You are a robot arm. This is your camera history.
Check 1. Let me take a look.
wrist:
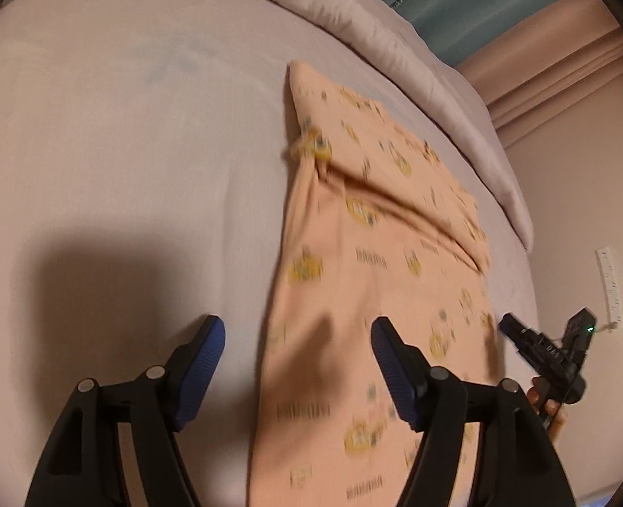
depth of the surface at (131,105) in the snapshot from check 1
Depth: 4.4 inches.

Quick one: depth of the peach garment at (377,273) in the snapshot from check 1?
7.1 inches or so.

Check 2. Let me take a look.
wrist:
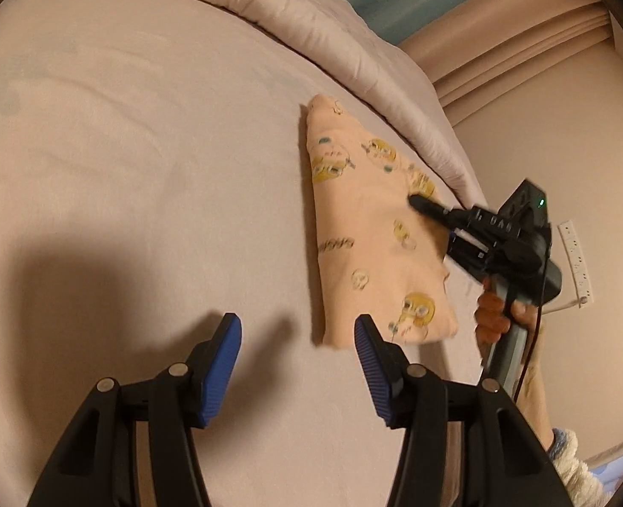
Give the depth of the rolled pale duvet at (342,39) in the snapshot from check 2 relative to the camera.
12.0 inches from the camera.

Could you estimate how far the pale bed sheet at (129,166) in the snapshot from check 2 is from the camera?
I'd estimate 4.3 inches.

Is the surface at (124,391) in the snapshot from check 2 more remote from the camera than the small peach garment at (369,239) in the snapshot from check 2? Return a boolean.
false

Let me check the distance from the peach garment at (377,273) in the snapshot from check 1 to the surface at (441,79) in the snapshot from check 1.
About 27.2 inches, straight-line.

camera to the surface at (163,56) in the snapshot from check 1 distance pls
Around 5.3 inches.

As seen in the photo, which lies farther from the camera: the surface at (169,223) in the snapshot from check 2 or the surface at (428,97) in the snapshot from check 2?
Farther: the surface at (428,97) in the snapshot from check 2

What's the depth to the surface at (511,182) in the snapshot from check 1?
The surface at (511,182) in the snapshot from check 1 sits about 22.9 inches away.

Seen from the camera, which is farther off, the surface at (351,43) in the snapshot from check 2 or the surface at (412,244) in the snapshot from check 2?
The surface at (351,43) in the snapshot from check 2 is further away.

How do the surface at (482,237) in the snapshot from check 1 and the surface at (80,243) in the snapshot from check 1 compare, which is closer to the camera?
Pretty sure it's the surface at (80,243) in the snapshot from check 1.

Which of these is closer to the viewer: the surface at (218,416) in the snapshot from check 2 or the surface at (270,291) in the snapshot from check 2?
The surface at (218,416) in the snapshot from check 2.

